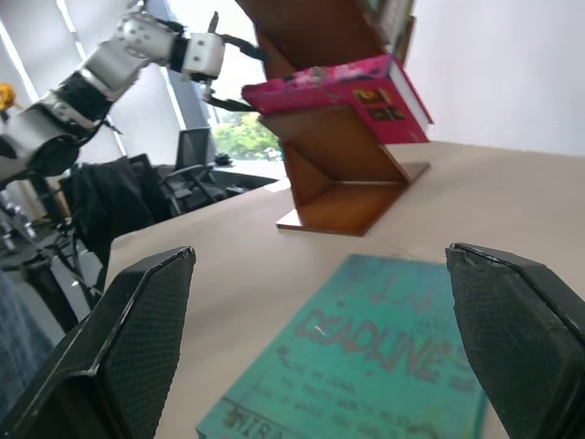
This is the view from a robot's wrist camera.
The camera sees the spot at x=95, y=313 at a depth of 67 millimeters.
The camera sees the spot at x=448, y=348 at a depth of 244 millimeters.
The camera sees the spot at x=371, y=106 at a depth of 440 millimeters.
